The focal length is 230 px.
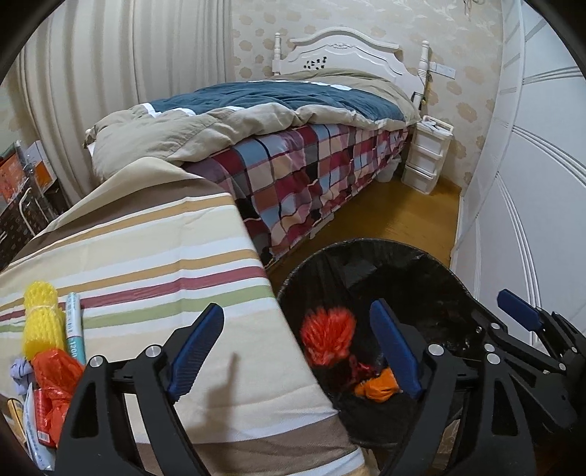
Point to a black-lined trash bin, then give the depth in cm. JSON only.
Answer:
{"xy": [366, 245], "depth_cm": 31.0}

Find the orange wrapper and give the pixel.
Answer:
(377, 388)

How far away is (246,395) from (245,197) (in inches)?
16.04

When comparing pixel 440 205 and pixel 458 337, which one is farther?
pixel 440 205

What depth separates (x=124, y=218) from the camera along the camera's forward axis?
21.9 centimetres

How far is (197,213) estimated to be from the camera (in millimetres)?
225

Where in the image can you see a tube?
(75, 330)

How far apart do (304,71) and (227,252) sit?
2113 millimetres

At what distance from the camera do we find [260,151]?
0.447m

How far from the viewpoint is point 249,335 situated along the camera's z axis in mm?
136

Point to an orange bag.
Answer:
(55, 377)

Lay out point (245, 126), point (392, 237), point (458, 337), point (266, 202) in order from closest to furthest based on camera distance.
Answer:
point (458, 337) < point (245, 126) < point (266, 202) < point (392, 237)

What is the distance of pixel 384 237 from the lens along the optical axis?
3.809 feet

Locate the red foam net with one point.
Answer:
[328,339]

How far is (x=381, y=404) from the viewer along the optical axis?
0.706ft

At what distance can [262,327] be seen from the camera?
0.462 feet

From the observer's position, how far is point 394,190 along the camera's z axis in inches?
59.90

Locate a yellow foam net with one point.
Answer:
[39, 322]

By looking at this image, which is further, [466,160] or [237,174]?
[466,160]

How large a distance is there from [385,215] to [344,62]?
1.478 metres

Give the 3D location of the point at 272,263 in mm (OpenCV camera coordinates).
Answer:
(-63, 50, 648)

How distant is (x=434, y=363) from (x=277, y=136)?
20.58 inches

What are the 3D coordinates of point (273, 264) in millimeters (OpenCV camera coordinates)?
(-62, 53, 650)
